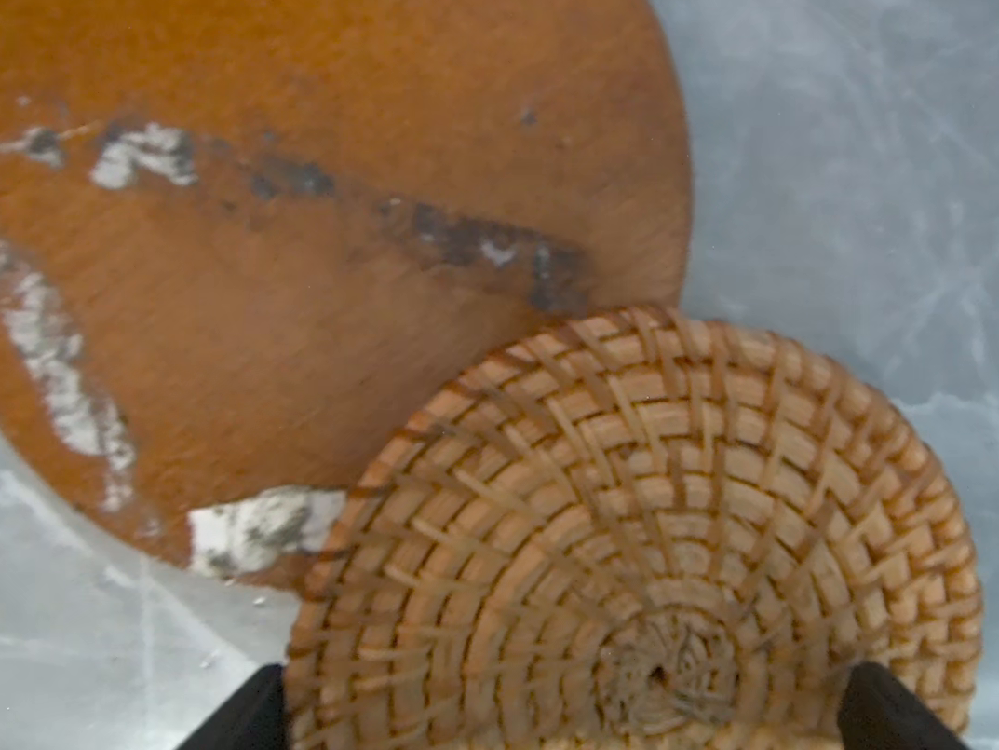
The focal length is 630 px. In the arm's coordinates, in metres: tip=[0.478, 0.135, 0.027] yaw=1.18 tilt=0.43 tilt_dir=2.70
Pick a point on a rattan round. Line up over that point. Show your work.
Rattan round: at (627, 572)
Where the gripper would land: (573, 697)
Offset right in the picture ≈ 0.008 m
Offset up in the picture ≈ 0.021 m
Picture right, in the arm's axes = (cos(yaw), sin(yaw)) = (cos(1.18), sin(1.18)) = (0.381, 0.925)
Picture up, in the arm's axes = (-sin(yaw), cos(yaw)) = (-0.925, 0.381)
Move = offset right × picture right + offset up × picture up = 0.008 × (0.381, 0.925) + 0.021 × (-0.925, 0.381) = (-0.016, 0.015) m
Goal = tip + move = (0.478, 0.135) + (-0.016, 0.015) = (0.462, 0.150) m
Length of the move = √((-0.016)² + 0.015²) = 0.022 m
Lined up before the move (within 0.02 m)? 0.022 ≥ 0.02, so no
